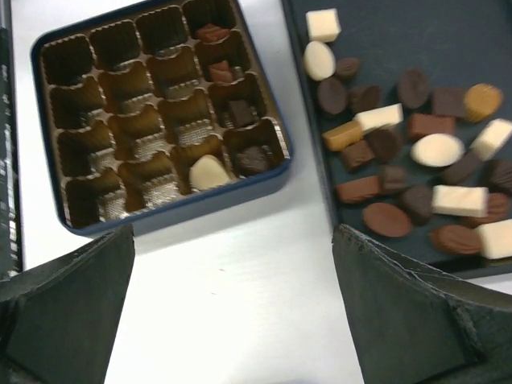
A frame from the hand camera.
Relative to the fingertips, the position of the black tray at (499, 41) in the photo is higher.
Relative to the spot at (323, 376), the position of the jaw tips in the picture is higher.
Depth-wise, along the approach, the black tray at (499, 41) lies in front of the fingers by 23 centimetres.
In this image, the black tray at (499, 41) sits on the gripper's right.
